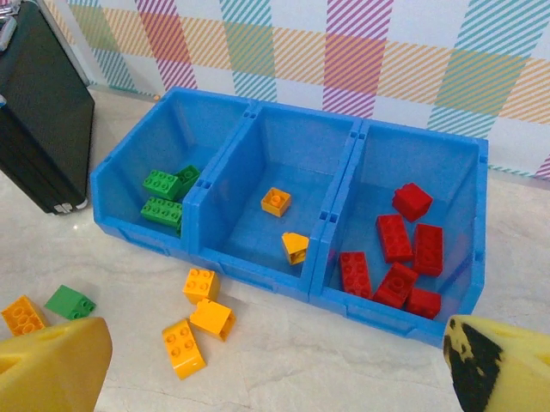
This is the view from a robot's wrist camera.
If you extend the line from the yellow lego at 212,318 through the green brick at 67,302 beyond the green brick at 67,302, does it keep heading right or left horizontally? left
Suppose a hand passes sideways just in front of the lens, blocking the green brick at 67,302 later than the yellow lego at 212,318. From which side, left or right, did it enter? right
